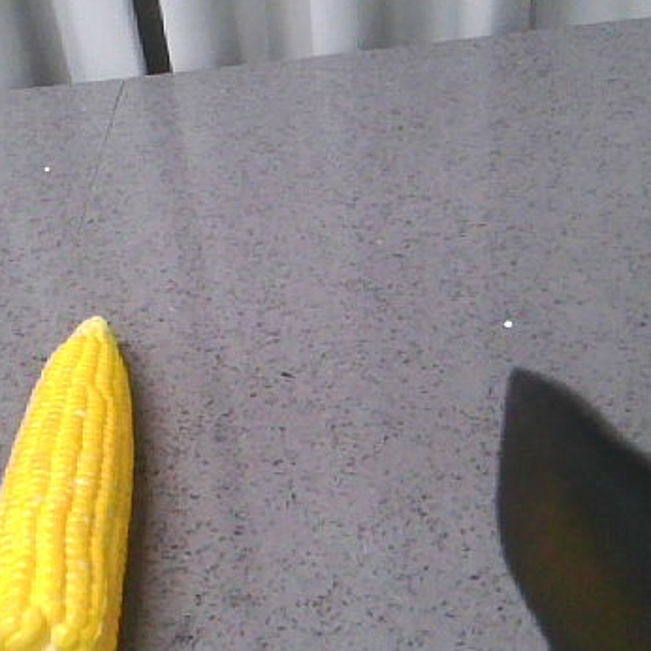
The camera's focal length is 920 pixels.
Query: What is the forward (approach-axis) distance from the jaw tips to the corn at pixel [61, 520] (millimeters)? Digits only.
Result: 162
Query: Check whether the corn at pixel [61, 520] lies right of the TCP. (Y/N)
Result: N
